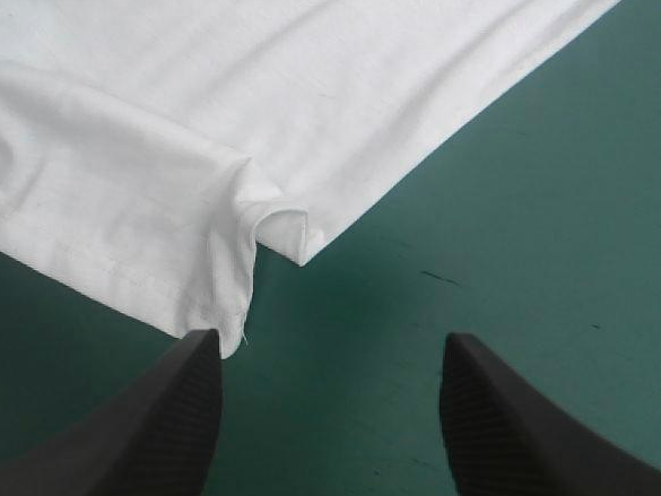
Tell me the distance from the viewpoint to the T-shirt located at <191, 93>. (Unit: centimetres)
The distance between the lens and the T-shirt located at <191, 93> is 26.6 centimetres.
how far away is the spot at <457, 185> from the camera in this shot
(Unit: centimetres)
The estimated depth of the spot at <457, 185> from the camera is 26.7 centimetres.
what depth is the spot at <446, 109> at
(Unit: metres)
The spot at <446, 109> appears at a camera distance of 0.262 metres.
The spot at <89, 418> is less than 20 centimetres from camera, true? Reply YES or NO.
YES
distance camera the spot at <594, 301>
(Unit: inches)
From the lens, the spot at <594, 301> is about 10.6 inches away.
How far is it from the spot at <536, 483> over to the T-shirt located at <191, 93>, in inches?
The spot at <536, 483> and the T-shirt located at <191, 93> are 9.3 inches apart.
